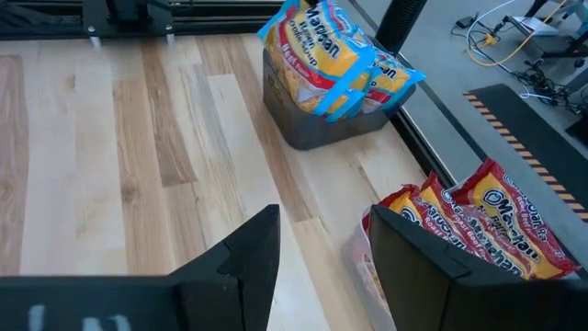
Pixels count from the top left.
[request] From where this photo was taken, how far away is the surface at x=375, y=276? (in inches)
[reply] It's roughly 11.5 inches from the lens.
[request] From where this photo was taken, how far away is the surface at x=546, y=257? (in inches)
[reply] It's roughly 11.9 inches from the lens.
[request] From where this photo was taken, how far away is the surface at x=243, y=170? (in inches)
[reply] It's roughly 15.2 inches from the lens.
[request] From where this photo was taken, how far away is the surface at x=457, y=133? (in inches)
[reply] It's roughly 73.3 inches from the lens.
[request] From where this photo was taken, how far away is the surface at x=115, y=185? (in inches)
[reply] It's roughly 13.3 inches from the lens.
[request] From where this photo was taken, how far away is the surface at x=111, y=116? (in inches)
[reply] It's roughly 15.3 inches from the lens.
